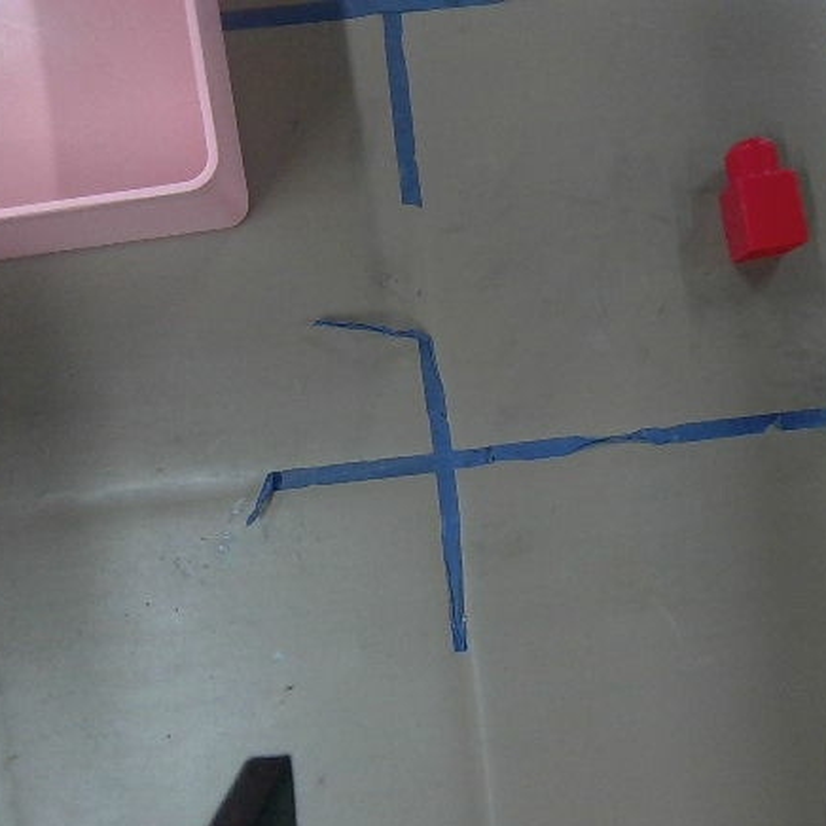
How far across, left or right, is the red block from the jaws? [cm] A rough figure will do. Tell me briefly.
Roughly 12 cm right for the red block.
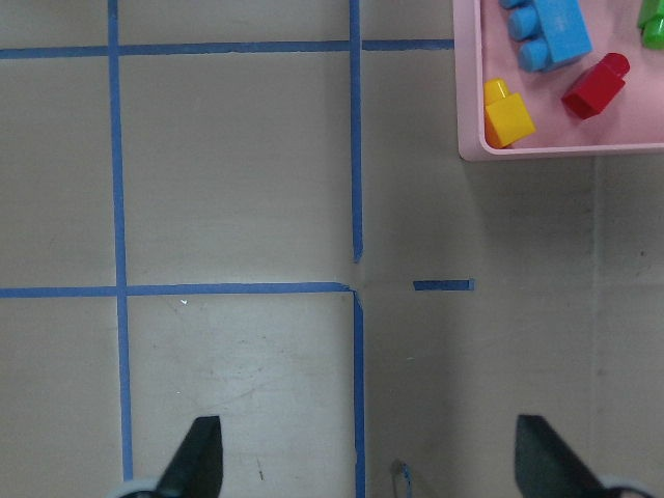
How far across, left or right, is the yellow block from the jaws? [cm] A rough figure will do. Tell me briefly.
Roughly 13 cm right for the yellow block.
